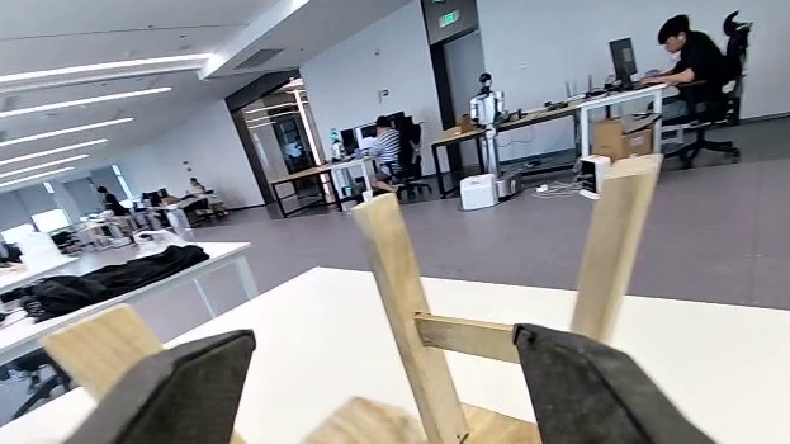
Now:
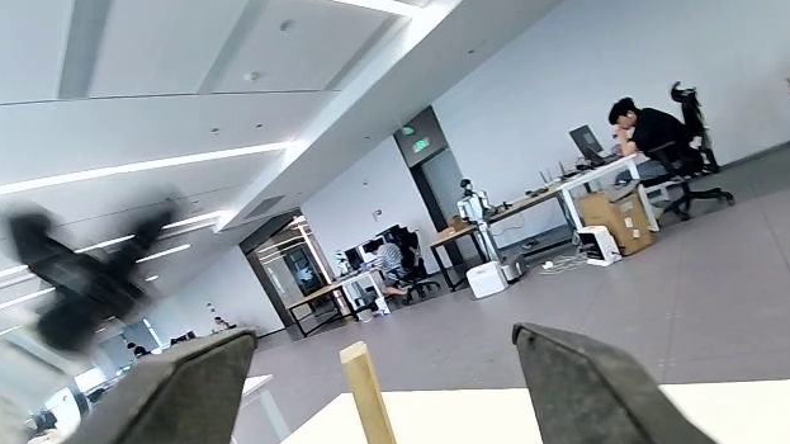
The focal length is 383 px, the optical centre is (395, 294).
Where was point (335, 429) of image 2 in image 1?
[308, 288]
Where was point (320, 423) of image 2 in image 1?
[294, 282]
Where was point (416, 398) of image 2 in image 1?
hidden
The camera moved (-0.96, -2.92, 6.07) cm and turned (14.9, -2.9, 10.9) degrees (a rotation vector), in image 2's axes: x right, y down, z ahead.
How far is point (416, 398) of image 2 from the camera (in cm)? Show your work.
Match in image 1: hidden, so can't triangulate
Estimated depth ≈ 69.6 cm
